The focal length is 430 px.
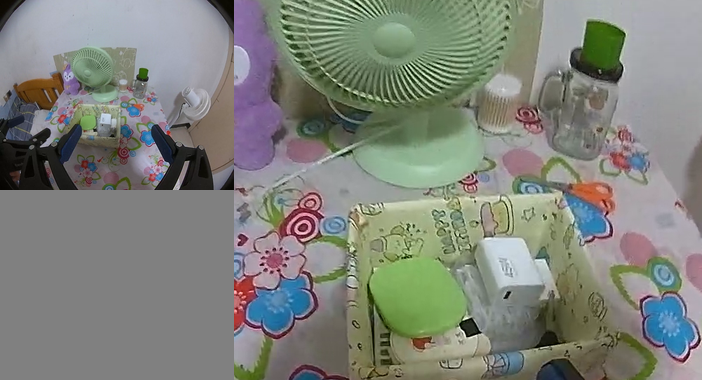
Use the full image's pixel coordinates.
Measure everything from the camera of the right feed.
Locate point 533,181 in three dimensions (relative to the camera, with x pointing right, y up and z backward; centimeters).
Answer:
(8.6, 1.2, -55.7)

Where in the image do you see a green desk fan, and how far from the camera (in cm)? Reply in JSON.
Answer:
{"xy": [394, 36], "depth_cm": 34.0}

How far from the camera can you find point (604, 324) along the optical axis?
1.020 ft

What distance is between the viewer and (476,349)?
33.2 centimetres

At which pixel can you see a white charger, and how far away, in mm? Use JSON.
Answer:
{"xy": [507, 267], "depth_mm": 360}

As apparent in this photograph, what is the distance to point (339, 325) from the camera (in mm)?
375

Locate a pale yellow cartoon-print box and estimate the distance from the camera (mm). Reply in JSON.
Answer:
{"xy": [581, 264], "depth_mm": 353}

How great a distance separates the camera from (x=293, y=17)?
0.339 meters

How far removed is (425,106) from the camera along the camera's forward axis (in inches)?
17.20

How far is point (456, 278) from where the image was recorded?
40.4 centimetres

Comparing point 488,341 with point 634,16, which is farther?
point 634,16

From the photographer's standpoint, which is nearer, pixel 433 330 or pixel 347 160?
pixel 433 330

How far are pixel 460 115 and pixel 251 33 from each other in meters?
0.300

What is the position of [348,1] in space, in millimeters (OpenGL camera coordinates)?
(-88, 155, -317)

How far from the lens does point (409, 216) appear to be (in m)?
0.368

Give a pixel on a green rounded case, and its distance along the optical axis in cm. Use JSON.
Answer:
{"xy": [416, 300], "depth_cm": 35.4}

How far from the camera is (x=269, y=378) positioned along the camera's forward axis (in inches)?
12.78

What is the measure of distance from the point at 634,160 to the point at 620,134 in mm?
65

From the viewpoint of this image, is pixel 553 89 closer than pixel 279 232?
No

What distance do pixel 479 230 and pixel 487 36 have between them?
0.176 m

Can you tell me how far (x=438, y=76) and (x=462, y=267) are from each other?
0.181 metres

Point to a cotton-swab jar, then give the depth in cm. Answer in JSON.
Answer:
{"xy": [501, 103], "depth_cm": 58.6}
